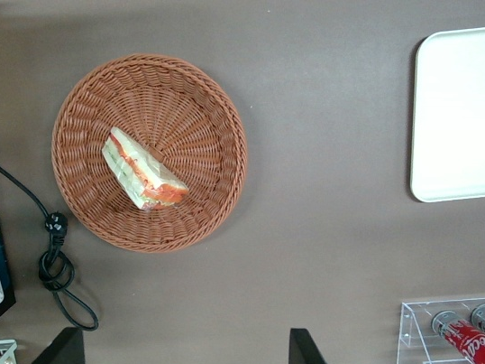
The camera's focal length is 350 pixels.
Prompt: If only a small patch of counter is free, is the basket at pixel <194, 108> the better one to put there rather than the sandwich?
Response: no

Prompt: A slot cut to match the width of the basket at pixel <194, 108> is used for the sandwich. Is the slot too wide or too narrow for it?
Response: too wide

